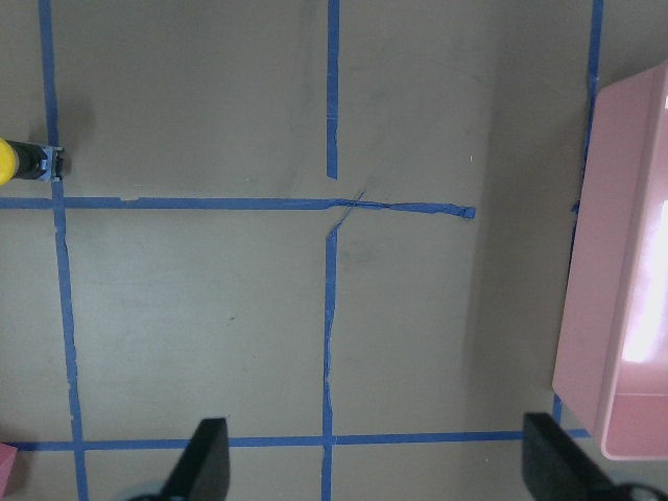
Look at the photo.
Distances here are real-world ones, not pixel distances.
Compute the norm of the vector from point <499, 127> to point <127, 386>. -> 423 millimeters.
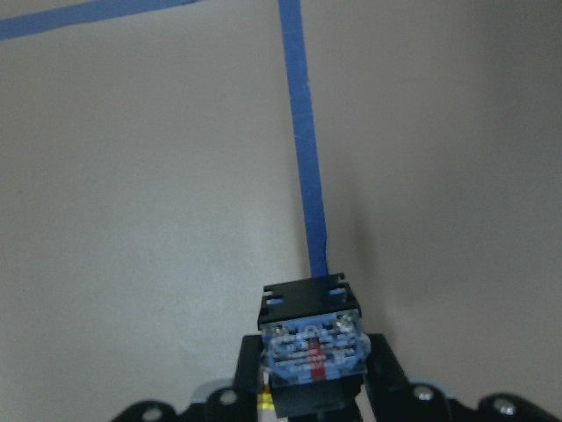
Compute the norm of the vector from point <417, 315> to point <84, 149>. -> 182 millimeters.
